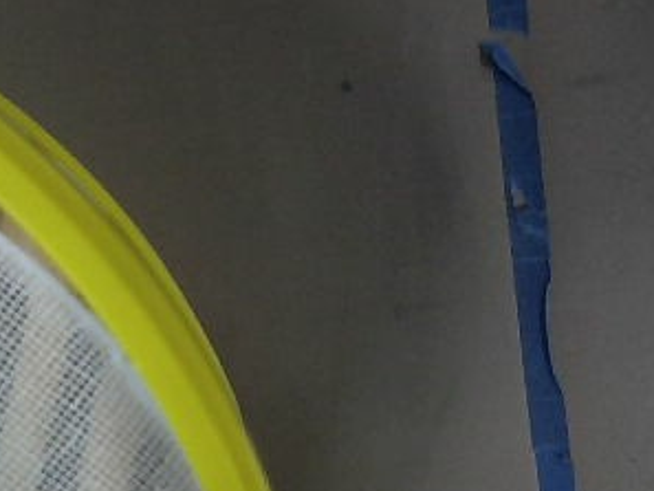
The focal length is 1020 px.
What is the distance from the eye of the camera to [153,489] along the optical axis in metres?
0.154

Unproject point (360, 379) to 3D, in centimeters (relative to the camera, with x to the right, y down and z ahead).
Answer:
(0.9, 3.5, 26.6)

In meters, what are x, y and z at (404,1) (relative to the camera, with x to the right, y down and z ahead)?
(0.019, -0.060, 0.264)

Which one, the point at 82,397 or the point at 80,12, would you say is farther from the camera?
the point at 80,12

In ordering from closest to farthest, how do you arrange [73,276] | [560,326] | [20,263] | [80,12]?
[73,276] < [20,263] < [80,12] < [560,326]

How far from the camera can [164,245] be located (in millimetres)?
256

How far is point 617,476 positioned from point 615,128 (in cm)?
9.1

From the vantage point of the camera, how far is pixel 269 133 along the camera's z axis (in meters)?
0.260

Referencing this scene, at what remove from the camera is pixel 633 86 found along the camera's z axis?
27.5cm

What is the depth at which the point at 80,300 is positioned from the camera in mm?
148

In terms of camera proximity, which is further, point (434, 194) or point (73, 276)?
point (434, 194)

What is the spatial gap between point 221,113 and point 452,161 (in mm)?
60

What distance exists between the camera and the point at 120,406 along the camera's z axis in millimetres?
152

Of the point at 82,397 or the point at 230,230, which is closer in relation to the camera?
the point at 82,397

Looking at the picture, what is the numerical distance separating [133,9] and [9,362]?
12.6 cm

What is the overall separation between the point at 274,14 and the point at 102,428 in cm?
13.7

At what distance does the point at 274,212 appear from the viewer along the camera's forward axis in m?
0.261

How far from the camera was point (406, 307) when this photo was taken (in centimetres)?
26.8

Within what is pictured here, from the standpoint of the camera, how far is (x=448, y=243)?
26.9 cm

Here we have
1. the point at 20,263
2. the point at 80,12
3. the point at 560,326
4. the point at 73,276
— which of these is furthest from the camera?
the point at 560,326

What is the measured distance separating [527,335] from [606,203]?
0.039 m

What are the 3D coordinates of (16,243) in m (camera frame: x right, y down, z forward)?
(-0.045, -0.001, 0.146)

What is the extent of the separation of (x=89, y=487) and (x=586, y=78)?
17.5cm
